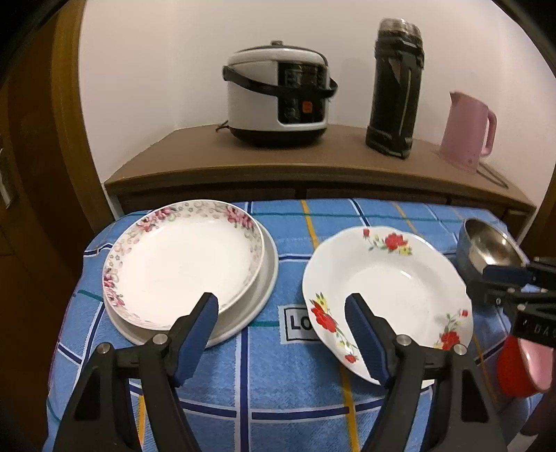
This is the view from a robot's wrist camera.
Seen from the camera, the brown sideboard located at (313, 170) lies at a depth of 32 centimeters.
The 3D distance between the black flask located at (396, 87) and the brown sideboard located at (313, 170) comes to 27 centimeters.
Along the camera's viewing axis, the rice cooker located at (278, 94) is 30 centimeters out.
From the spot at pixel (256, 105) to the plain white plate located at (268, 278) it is 29 centimeters.
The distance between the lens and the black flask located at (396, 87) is 30 centimeters.
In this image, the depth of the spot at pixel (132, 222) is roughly 27 centimeters.
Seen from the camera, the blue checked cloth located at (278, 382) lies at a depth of 13 centimeters.
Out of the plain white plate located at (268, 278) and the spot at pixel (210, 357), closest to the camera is the spot at pixel (210, 357).
